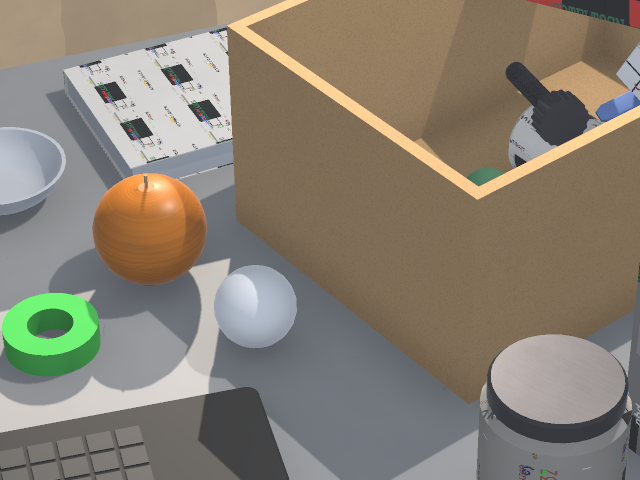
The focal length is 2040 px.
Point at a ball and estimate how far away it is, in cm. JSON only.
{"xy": [255, 306], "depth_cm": 136.5}
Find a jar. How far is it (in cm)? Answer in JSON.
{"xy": [554, 412], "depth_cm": 115.8}
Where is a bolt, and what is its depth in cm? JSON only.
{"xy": [549, 109], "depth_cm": 145.3}
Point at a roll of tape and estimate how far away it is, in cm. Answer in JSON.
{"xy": [52, 350], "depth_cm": 137.4}
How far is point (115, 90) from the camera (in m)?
1.613
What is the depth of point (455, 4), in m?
1.540
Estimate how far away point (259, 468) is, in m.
1.292
